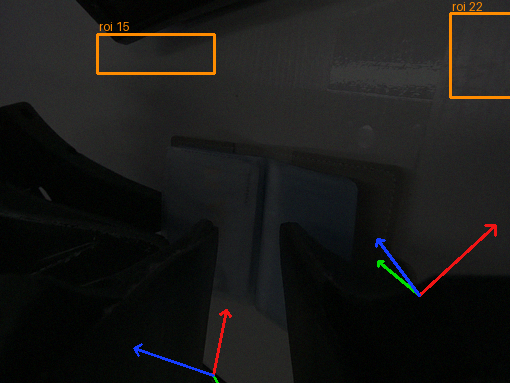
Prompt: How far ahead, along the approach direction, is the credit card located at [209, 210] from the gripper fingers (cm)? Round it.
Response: 3 centimetres

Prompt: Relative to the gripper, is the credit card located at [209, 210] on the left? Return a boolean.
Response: true

